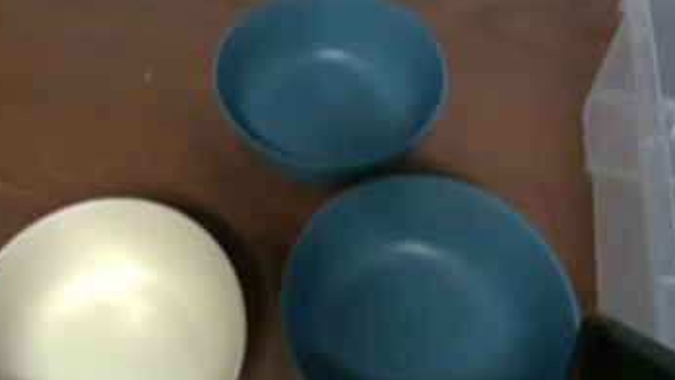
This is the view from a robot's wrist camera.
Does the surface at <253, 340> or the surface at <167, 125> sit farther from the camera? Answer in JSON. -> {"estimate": "surface at <167, 125>"}
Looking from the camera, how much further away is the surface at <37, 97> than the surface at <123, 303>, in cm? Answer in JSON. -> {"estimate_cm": 7.7}
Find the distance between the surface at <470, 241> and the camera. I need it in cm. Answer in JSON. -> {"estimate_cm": 43.4}
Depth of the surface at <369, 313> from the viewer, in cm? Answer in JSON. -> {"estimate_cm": 43.4}
